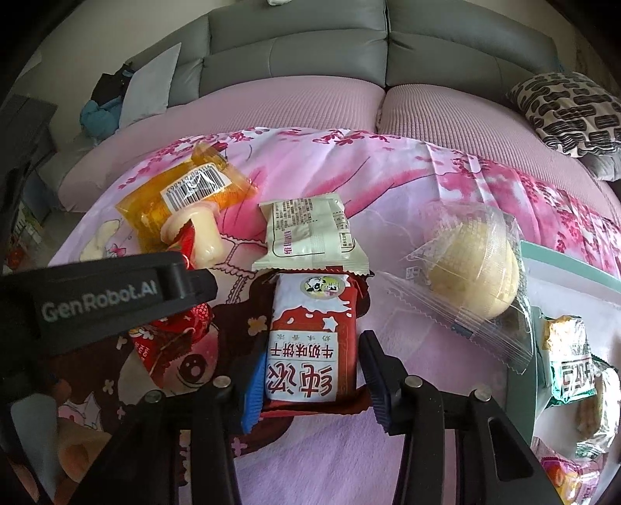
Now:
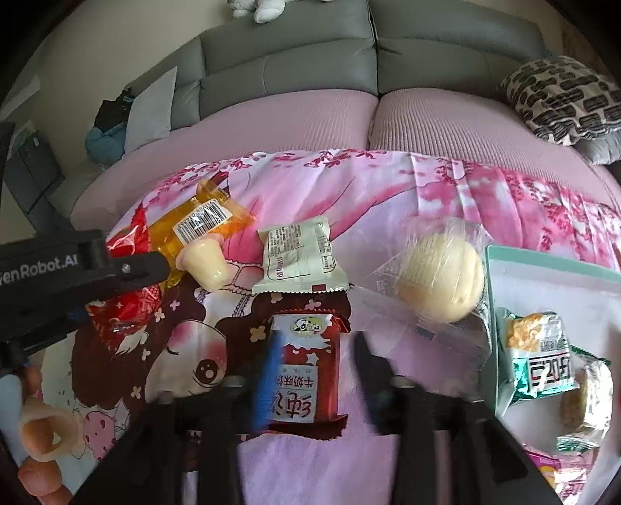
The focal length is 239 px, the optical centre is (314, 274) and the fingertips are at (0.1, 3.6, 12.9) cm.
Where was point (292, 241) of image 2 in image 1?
[303, 214]
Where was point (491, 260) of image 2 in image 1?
[522, 257]
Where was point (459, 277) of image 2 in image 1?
[504, 269]
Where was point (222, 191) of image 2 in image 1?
[221, 157]
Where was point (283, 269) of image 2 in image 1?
[292, 244]
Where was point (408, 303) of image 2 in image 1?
[443, 295]
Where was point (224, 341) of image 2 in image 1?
[216, 333]
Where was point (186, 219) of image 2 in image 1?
[177, 182]
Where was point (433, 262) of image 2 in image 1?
[480, 249]
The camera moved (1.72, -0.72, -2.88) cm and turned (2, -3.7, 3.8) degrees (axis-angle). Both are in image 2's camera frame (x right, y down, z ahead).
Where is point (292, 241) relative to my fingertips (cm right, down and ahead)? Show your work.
Same point in image 1: (303, 214)
Lens distortion: small
Corrected for the turn = (303, 214) rotated by (-2, 3.7, -3.8) degrees = (315, 223)
Shift in x = 315 - 292 = 23 px
Pixels from centre = 315 - 314 = 1 px
Depth = (focal length · move right - pixels from centre · move ahead) / shift = (239 · 1.72 - 1 · (-2.88)) / 23 = (411.08 - (-2.88)) / 23 = 413.96 / 23 = 18.0 cm
Right of the camera = (x - centre x) · depth / focal length = (292 - 314) · 18.0 / 239 = -1.7 cm
Down from the camera = (y - centre y) · depth / focal length = (241 - 274) · 18.0 / 239 = -2.5 cm
From the fingertips = (right, down, depth) - fingertips = (-1.7, -2.5, 18.0) - (0.1, 3.6, 12.9) = (-1.8, -6.1, 5.1) cm
Would the fingertips close on that exact spot? no
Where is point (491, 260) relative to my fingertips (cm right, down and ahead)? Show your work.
Same point in image 1: (522, 257)
Lens distortion: too large to triangulate
Estimated depth ≈ 13.6 cm
Right of the camera ≈ 12.6 cm
Down from the camera ≈ -0.9 cm
From the fingertips = (right, down, depth) - fingertips = (12.6, -0.9, 13.6) - (0.1, 3.6, 12.9) = (12.5, -4.5, 0.7) cm
Would the fingertips close on that exact spot? no
